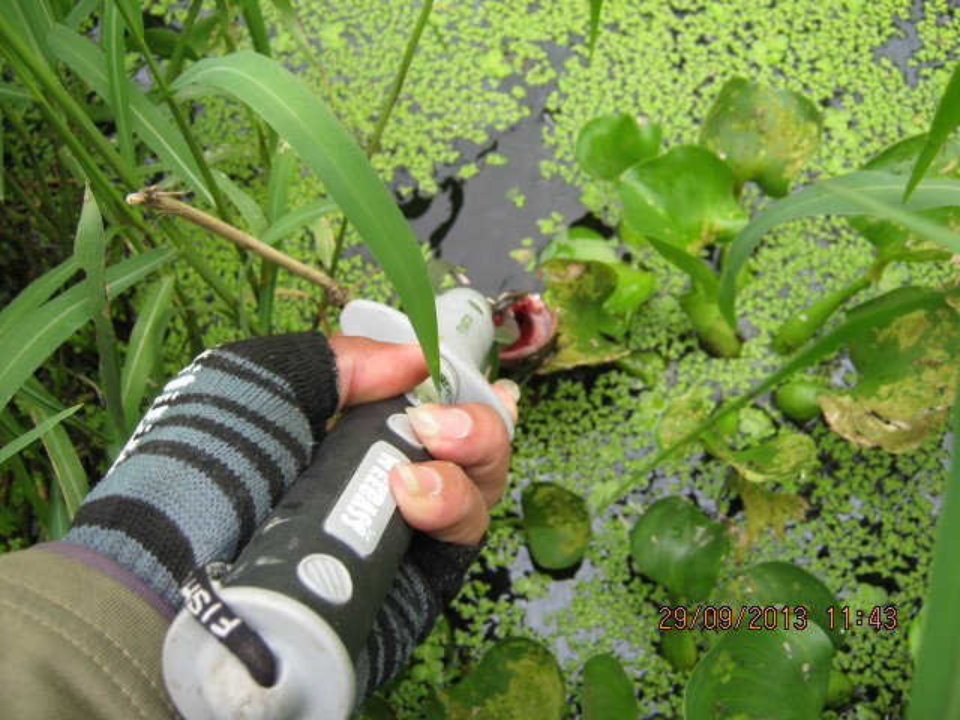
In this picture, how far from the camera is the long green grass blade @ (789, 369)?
36.6 in

